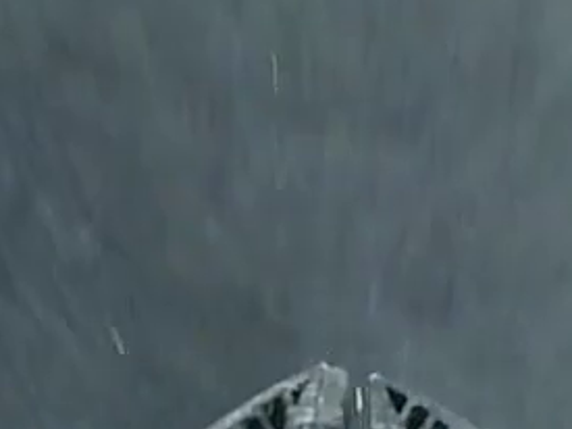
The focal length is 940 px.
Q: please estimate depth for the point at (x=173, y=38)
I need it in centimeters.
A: 17.0 centimeters from the camera.
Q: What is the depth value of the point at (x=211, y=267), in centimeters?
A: I'd say 15.7 centimeters.
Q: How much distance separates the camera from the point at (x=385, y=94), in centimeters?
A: 16.3 centimeters.
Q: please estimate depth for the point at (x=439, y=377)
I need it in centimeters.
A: The camera is 14.8 centimeters from the point at (x=439, y=377).
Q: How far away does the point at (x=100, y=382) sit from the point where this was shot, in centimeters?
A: Its depth is about 15.4 centimeters.
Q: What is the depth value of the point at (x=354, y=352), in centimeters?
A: It's 15.1 centimeters away.
